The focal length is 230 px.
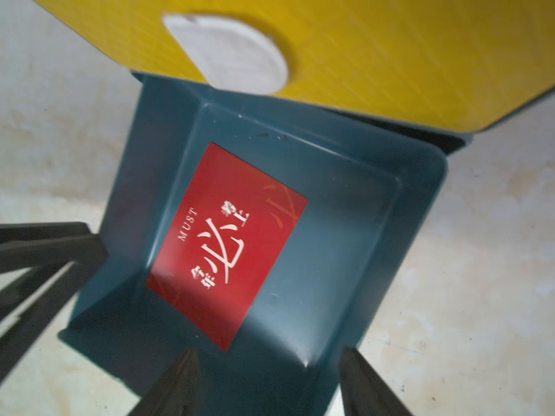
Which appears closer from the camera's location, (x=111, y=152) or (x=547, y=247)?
(x=547, y=247)

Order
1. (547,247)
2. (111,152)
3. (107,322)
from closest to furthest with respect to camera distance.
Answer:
(547,247) < (107,322) < (111,152)

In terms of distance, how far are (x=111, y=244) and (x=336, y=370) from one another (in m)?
0.187

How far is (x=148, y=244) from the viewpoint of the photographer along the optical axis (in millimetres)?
212

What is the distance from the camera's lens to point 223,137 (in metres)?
0.203

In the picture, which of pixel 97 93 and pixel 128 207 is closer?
pixel 128 207

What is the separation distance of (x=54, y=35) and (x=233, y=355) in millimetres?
370

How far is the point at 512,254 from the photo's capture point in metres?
0.160

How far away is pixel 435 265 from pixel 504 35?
15.4 centimetres

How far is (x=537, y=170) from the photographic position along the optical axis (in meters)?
0.159

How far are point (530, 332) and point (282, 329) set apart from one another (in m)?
0.168

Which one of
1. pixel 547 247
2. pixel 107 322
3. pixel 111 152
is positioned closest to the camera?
pixel 547 247

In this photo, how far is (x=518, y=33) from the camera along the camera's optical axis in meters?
0.050

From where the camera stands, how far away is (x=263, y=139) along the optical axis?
0.642 feet

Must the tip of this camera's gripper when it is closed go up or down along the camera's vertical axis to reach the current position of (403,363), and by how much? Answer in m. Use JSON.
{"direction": "down", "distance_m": 0.054}

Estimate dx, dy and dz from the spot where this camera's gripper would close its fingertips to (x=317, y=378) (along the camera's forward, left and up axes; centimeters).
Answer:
(8.6, -3.3, -7.1)

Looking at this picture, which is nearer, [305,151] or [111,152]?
[305,151]

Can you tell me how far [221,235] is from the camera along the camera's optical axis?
0.665ft

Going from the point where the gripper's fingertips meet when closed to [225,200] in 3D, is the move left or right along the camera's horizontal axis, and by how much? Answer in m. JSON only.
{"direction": "left", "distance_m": 0.043}

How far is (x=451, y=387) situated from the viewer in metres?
0.165

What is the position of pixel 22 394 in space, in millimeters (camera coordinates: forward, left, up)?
(256, 300, -203)

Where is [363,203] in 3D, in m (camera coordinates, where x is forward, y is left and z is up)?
(0.178, -0.064, 0.003)

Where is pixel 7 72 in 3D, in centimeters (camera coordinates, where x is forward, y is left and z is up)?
(27.2, 32.1, 14.9)

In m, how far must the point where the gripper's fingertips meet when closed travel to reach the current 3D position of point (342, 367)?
0.028

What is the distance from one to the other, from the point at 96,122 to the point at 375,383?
0.310 metres

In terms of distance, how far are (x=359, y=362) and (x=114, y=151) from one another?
27.1 cm

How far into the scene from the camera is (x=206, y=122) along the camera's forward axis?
0.208 metres
